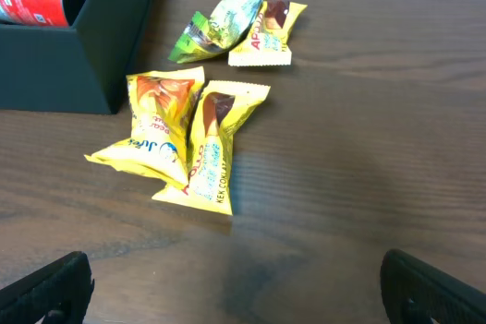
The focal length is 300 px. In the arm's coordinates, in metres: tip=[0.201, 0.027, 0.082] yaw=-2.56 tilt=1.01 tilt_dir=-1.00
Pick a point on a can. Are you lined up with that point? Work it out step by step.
Can: at (35, 18)
Going straight down, the gripper lands at: (226, 314)
Gap right in the picture ≈ -0.136 m
Gap up in the picture ≈ 0.173 m
Picture right, in the arm's axes = (cos(yaw), sin(yaw)) = (cos(-2.56), sin(-2.56)) = (-0.836, -0.549)
Picture up, in the arm's axes = (-sin(yaw), cos(yaw)) = (0.549, -0.836)
Move = gap right × picture right + gap up × picture up = -0.136 × (-0.836, -0.549) + 0.173 × (0.549, -0.836) = (0.209, -0.070) m
Target = tip + move = (0.201, 0.027) + (0.209, -0.070) = (0.410, -0.043) m
Length of the move = √(0.209² + (-0.070)²) = 0.220 m
Lined up (within 0.02 m)? 0.220 ≥ 0.02, so no
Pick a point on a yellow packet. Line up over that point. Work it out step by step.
Yellow packet: at (230, 98)
Going straight down, the gripper lands at: (226, 314)
Gap right in the picture ≈ 0.000 m
Gap up in the picture ≈ 0.140 m
Picture right, in the arm's axes = (cos(yaw), sin(yaw)) = (cos(-2.56), sin(-2.56)) = (-0.836, -0.549)
Picture up, in the arm's axes = (-sin(yaw), cos(yaw)) = (0.549, -0.836)
Move = gap right × picture right + gap up × picture up = 0.000 × (-0.836, -0.549) + 0.140 × (0.549, -0.836) = (0.077, -0.117) m
Target = tip + move = (0.201, 0.027) + (0.077, -0.117) = (0.278, -0.090) m
Length of the move = √(0.077² + (-0.117)²) = 0.140 m
Already lined up (within 0.02 m)? 0.140 ≥ 0.02, so no
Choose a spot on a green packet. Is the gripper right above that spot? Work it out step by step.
Green packet: at (212, 35)
Going straight down, the gripper lands at: (226, 314)
Gap right in the picture ≈ -0.017 m
Gap up in the picture ≈ 0.212 m
Picture right, in the arm's axes = (cos(yaw), sin(yaw)) = (cos(-2.56), sin(-2.56)) = (-0.836, -0.549)
Picture up, in the arm's axes = (-sin(yaw), cos(yaw)) = (0.549, -0.836)
Move = gap right × picture right + gap up × picture up = -0.017 × (-0.836, -0.549) + 0.212 × (0.549, -0.836) = (0.131, -0.168) m
Target = tip + move = (0.201, 0.027) + (0.131, -0.168) = (0.332, -0.141) m
Length of the move = √(0.131² + (-0.168)²) = 0.213 m
Lined up (within 0.02 m)? 0.213 ≥ 0.02, so no
